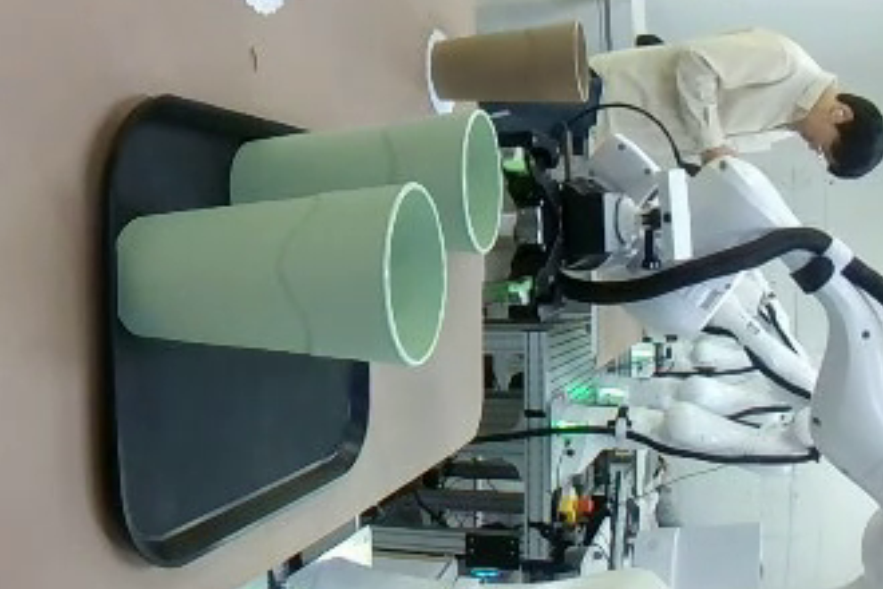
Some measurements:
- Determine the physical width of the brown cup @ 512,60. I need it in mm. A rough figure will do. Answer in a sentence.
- I'd put it at 76 mm.
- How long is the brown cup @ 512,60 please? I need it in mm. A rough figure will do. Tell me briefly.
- 166 mm or so.
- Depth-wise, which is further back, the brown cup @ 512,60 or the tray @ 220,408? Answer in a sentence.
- The brown cup is more distant.
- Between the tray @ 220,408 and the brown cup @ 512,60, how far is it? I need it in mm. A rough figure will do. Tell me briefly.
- ~539 mm
